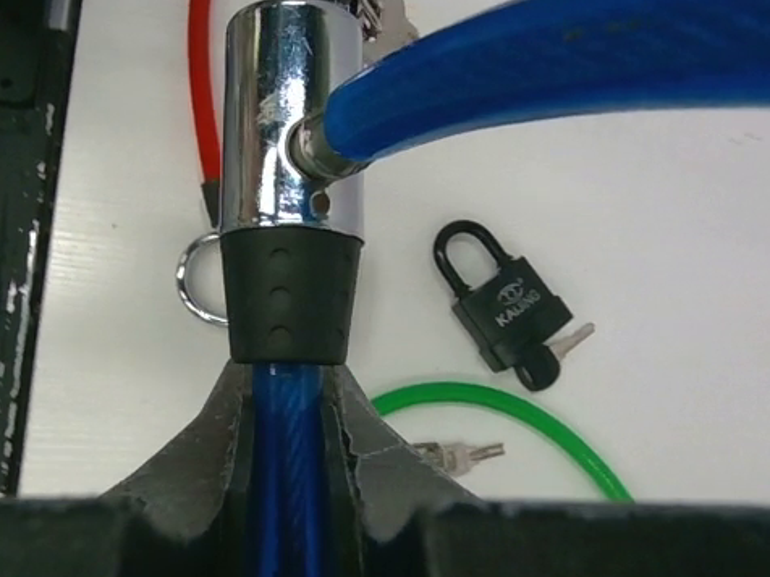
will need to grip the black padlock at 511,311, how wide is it 54 mm
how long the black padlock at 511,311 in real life 110 mm
